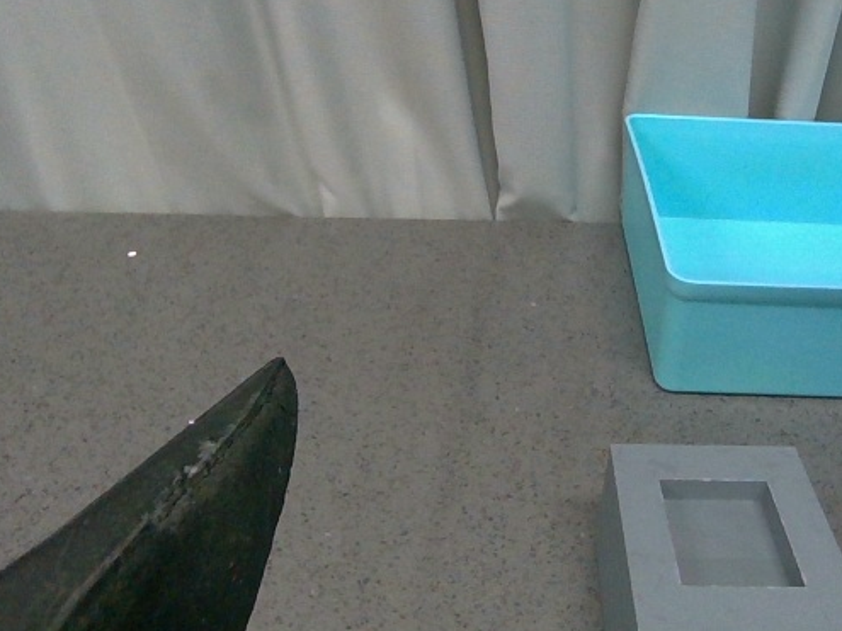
What is the separation between the fingertips and the square-recess cube?
1: 0.06 m
2: 0.23 m
3: 0.15 m
4: 0.09 m
2
How close are the fingertips to the box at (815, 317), distance-wise?
1: 0.67 m
2: 0.35 m
2
